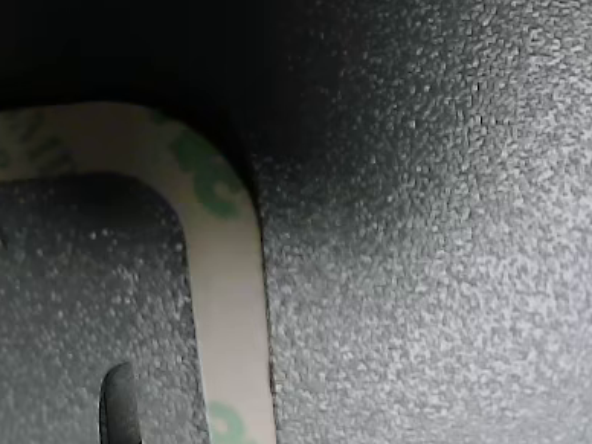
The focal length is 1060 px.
### camera to pixel (295, 240) distance pls
In millimeters, please. No need to be exact. Tell me briefly.
Pixel (295, 240) is at a depth of 158 mm.

### camera to pixel (496, 35) distance pls
In millimeters, please. No need to be exact. Tell me briefly.
Pixel (496, 35) is at a depth of 147 mm.

### camera to pixel (9, 46) distance pls
In millimeters, please. No need to be exact. Tell me briefly.
Pixel (9, 46) is at a depth of 144 mm.

### camera to pixel (197, 359) distance pls
In millimeters, please. No need to be exact. Tell me briefly.
Pixel (197, 359) is at a depth of 165 mm.

### camera to pixel (449, 257) distance pls
In millimeters, please. No need to be exact. Tell me briefly.
Pixel (449, 257) is at a depth of 160 mm.

### camera to pixel (470, 34) distance pls
In millimeters, please. No need to be exact. Tell me briefly.
Pixel (470, 34) is at a depth of 147 mm.

### Let me know the depth of pixel (255, 96). In millimeters, please. No need to be exact. Tell me briefly.
From where the picture was taken, pixel (255, 96) is about 149 mm away.

